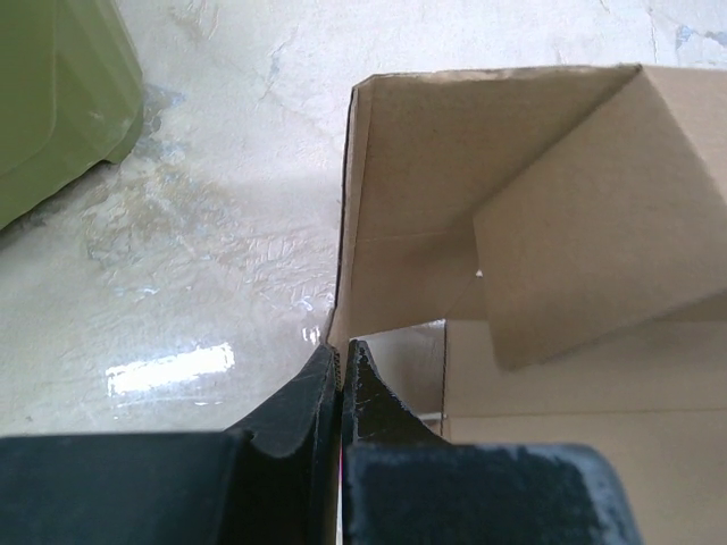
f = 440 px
pixel (414, 139) depth estimate: 4.7 in
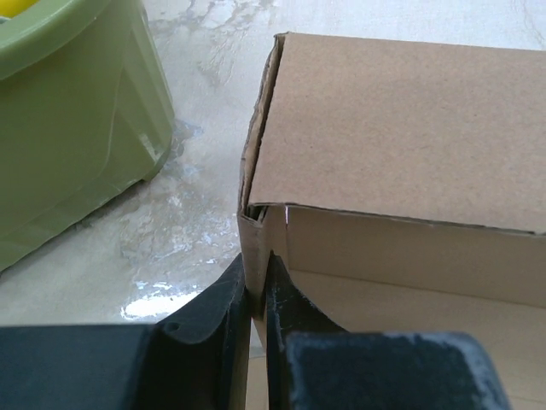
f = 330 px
pixel (60, 67) depth estimate: 5.1 in
